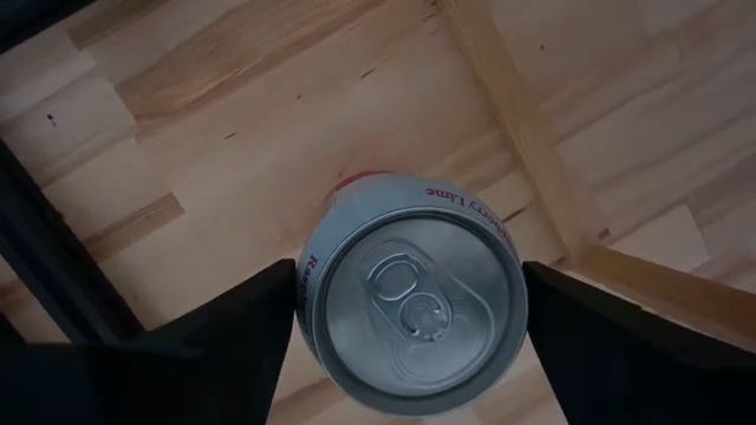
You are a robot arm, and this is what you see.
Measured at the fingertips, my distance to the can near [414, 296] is 16 mm.
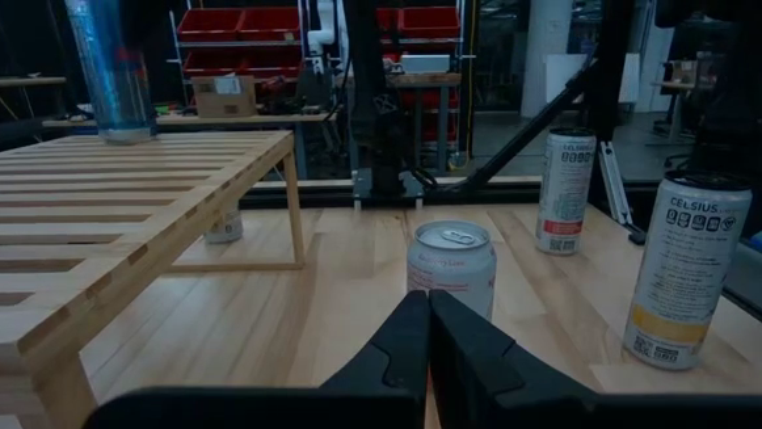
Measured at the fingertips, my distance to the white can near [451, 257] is 178 mm.
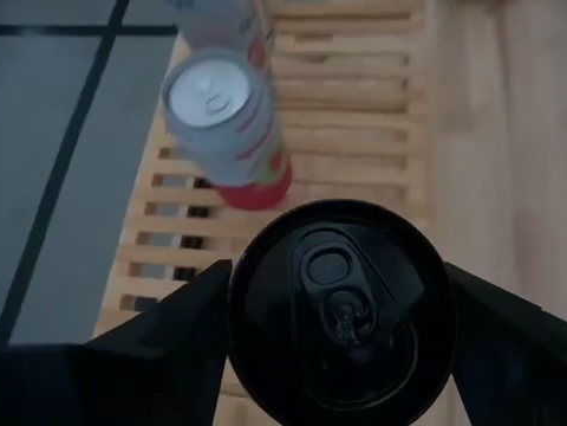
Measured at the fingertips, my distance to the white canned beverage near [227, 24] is 207 mm.
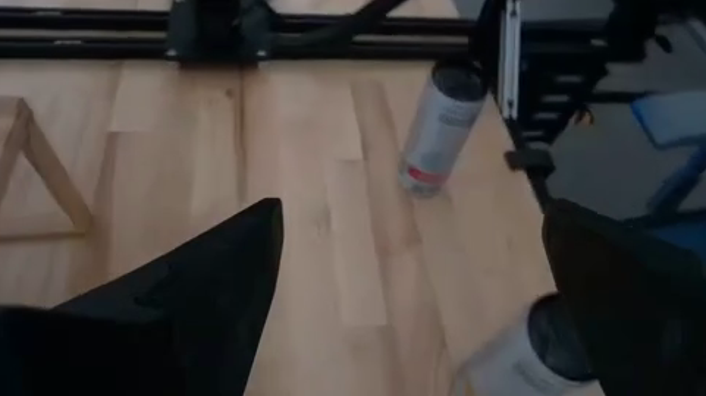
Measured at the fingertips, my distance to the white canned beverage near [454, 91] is 317 mm.
